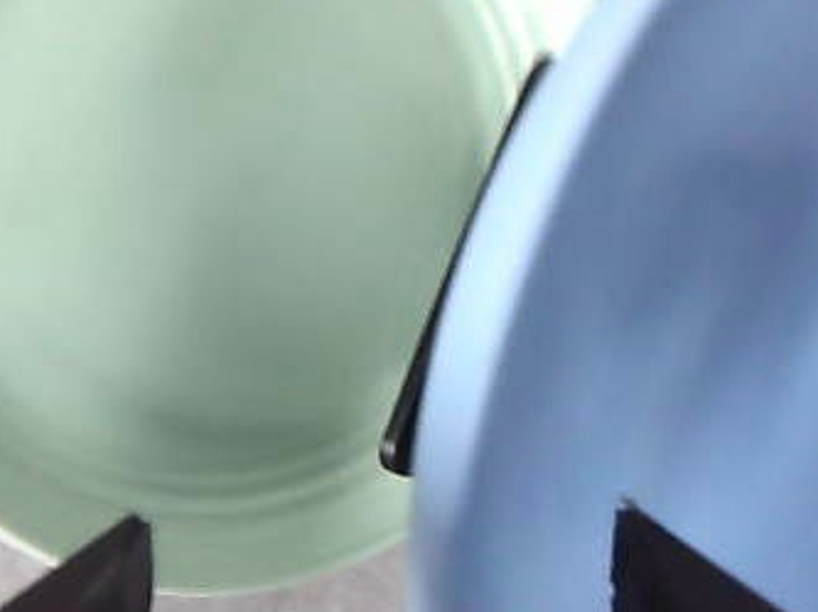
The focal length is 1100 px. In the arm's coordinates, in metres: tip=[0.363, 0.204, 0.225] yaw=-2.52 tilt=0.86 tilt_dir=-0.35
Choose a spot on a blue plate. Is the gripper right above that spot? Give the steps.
Blue plate: at (752, 313)
Going straight down, the gripper lands at: (467, 560)
Offset right in the image ≈ 0.024 m
Offset up in the image ≈ 0.043 m
Image right, in the arm's axes = (cos(yaw), sin(yaw)) = (cos(-2.52), sin(-2.52)) = (-0.813, -0.582)
Image up, in the arm's axes = (-sin(yaw), cos(yaw)) = (0.582, -0.813)
Move = offset right · image right + offset up · image up = 0.024 · (-0.813, -0.582) + 0.043 · (0.582, -0.813) = (0.006, -0.049) m
Target = tip + move = (0.363, 0.204) + (0.006, -0.049) = (0.369, 0.155) m
Length of the move = √(0.006² + (-0.049)²) = 0.049 m
Lined up (within 0.02 m)? 0.049 ≥ 0.02, so no
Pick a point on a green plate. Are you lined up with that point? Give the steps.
Green plate: at (185, 168)
Going straight down, the gripper lands at: (467, 560)
Offset right in the image ≈ -0.101 m
Offset up in the image ≈ 0.096 m
Image right, in the arm's axes = (cos(yaw), sin(yaw)) = (cos(-2.52), sin(-2.52)) = (-0.813, -0.582)
Image up, in the arm's axes = (-sin(yaw), cos(yaw)) = (0.582, -0.813)
Move = offset right · image right + offset up · image up = -0.101 · (-0.813, -0.582) + 0.096 · (0.582, -0.813) = (0.138, -0.019) m
Target = tip + move = (0.363, 0.204) + (0.138, -0.019) = (0.501, 0.185) m
Length of the move = √(0.138² + (-0.019)²) = 0.139 m
Lined up (within 0.02 m)? 0.139 ≥ 0.02, so no
